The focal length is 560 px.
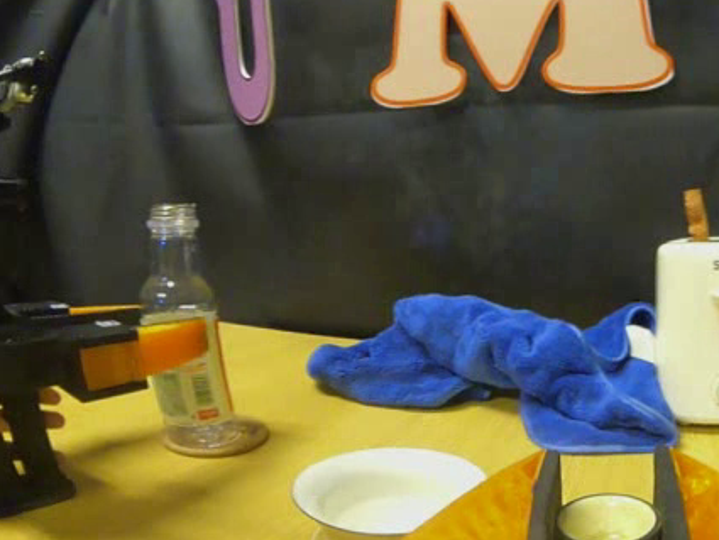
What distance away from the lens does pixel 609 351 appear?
1.503ft

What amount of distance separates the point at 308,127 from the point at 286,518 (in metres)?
0.631

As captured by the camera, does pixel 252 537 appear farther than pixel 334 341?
No

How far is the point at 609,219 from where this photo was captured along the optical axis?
60.5 centimetres

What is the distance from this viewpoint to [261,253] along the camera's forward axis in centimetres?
89.5

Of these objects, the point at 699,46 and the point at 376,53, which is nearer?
the point at 699,46

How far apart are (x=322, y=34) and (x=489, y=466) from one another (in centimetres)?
70.5

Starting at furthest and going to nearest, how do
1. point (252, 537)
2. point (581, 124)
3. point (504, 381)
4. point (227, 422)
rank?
point (581, 124), point (504, 381), point (227, 422), point (252, 537)

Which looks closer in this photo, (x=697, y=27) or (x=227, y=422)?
(x=227, y=422)

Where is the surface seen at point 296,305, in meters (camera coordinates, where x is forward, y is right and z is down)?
(0.884, -0.104, 0.064)

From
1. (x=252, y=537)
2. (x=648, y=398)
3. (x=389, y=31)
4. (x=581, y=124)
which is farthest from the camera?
(x=389, y=31)

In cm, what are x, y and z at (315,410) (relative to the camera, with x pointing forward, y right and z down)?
(53.6, -5.3, 15.4)

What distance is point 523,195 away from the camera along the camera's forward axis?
2.158 feet

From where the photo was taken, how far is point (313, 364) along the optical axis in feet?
1.968

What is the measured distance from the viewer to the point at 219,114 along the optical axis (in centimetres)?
89.1

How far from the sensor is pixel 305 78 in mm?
799

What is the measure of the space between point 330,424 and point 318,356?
0.123 m

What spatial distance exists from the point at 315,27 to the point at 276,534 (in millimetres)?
757

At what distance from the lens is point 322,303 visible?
857 mm

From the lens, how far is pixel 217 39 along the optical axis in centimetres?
89.0

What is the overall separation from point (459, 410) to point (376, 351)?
12.0 centimetres

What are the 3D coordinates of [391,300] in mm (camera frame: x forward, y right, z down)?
(790, 45, 49)

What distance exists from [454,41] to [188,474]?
2.106 feet
